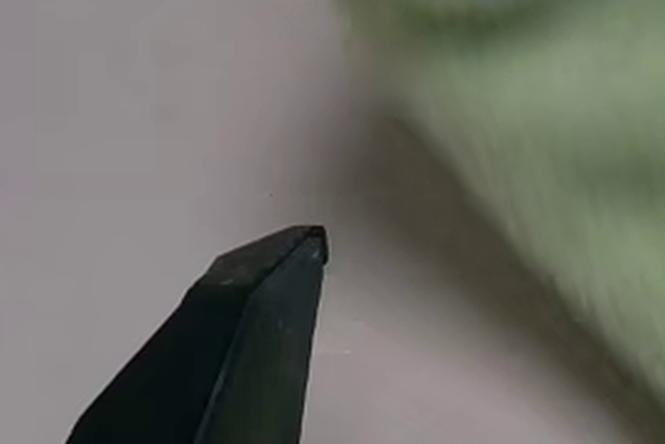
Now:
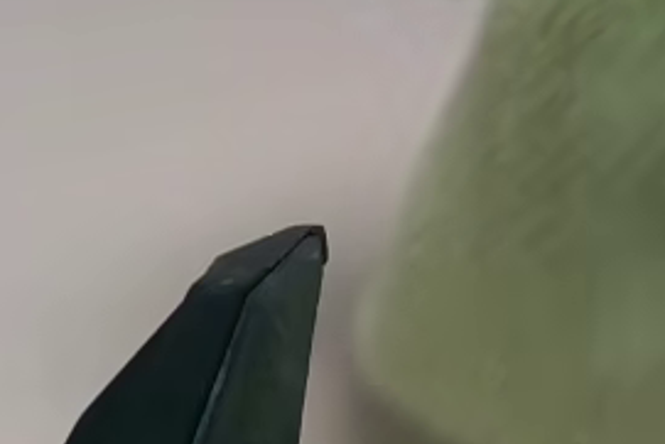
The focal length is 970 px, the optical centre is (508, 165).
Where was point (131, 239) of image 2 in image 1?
out of view
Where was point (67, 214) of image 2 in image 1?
out of view
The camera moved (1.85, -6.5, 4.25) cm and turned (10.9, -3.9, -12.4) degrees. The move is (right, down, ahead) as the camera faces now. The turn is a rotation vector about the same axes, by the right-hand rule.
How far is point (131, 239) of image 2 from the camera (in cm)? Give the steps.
In image 1: out of view, so can't triangulate
Depth by eye ≈ 34.5 cm
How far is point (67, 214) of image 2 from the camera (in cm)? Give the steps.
In image 1: out of view, so can't triangulate
Depth by eye ≈ 35.3 cm
